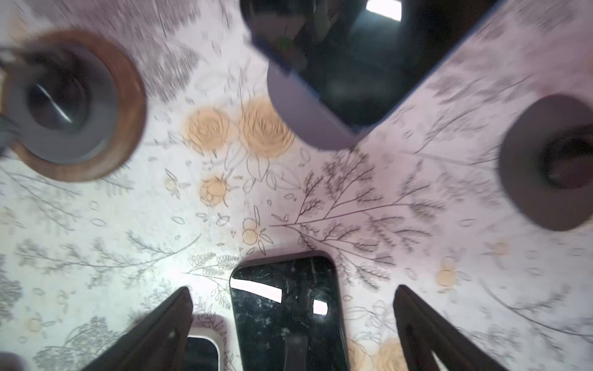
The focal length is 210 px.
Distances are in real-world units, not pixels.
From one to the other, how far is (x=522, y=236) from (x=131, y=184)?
273 mm

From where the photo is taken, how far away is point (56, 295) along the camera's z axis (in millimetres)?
146

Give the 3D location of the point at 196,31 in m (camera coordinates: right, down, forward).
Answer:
(-0.065, -0.095, 0.141)

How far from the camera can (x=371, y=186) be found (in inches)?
5.65

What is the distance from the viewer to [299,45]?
0.245 feet

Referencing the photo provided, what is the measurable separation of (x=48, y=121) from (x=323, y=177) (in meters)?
0.177

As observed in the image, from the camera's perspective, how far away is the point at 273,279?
138 millimetres

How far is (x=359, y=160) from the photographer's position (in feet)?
0.469

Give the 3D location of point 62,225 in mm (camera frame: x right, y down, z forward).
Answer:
(-161, 29, 145)

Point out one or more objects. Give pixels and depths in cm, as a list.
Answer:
- dark phone [288,314]: 13.8 cm

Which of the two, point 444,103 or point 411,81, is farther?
point 444,103

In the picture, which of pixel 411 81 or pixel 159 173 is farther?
pixel 159 173

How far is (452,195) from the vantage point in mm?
143

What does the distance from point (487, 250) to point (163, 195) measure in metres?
0.228

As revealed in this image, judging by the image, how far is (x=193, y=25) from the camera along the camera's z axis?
14.1 centimetres

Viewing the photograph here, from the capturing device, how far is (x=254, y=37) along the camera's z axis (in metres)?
0.082

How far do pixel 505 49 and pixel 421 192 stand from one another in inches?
4.19
